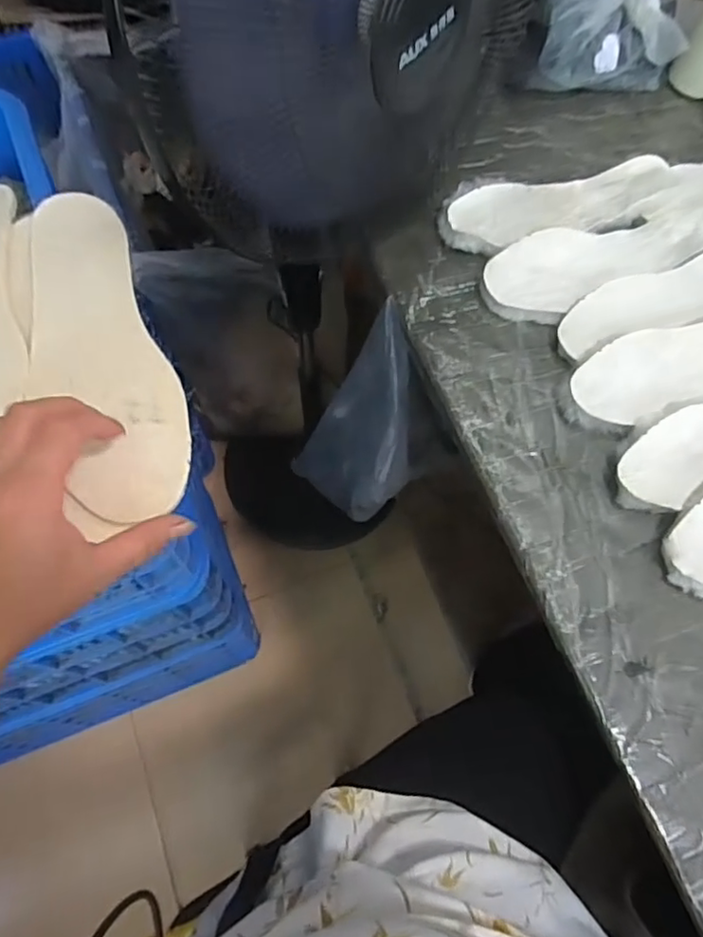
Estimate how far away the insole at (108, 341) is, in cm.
40.8
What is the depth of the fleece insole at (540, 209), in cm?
65.2
